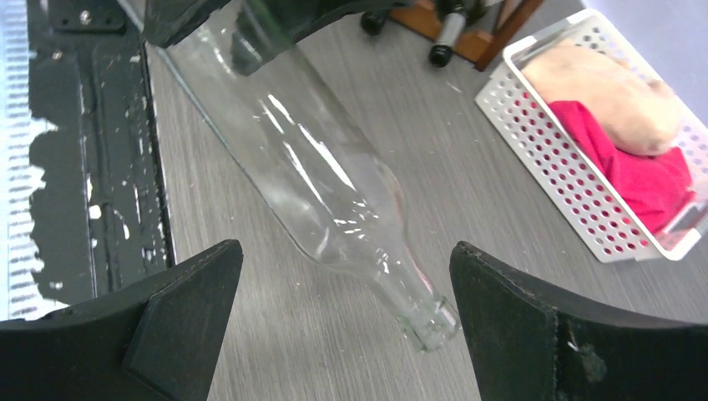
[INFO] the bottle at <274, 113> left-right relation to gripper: Left
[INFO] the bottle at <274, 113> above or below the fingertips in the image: Above
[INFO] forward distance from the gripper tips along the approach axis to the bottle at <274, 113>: 7 cm
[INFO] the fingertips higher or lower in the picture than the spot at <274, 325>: Higher
